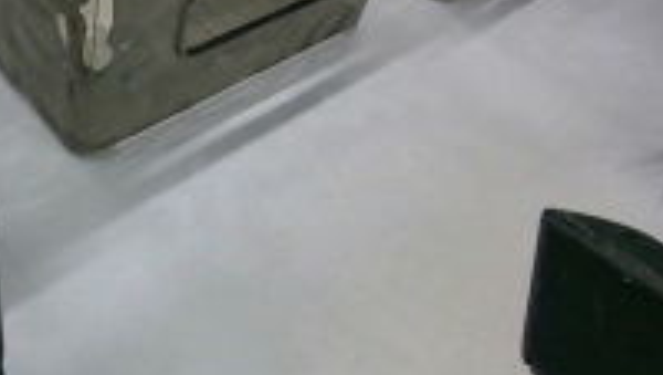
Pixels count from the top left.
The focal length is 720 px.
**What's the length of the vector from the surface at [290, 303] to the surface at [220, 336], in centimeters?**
2.6

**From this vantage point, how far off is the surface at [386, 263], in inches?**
9.7

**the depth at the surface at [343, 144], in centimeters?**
27.6

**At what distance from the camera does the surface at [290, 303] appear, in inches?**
8.9

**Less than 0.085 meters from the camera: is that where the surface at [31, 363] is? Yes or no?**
No.

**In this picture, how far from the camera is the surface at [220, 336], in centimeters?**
21.0

